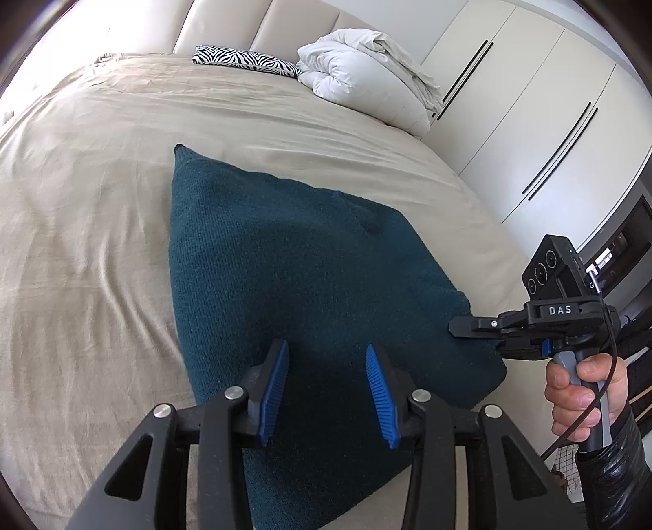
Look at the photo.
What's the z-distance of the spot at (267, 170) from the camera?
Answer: The depth is 27.4cm.
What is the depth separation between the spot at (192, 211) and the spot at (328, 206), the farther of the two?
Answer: Just about 7.2cm.
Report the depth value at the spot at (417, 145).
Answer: Roughly 93.1cm from the viewpoint.
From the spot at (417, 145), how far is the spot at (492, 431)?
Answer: I'd say 114.4cm.
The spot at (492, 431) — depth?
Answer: It's roughly 5.2cm from the lens.
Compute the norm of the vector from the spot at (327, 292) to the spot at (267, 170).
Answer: Just about 20.4cm.
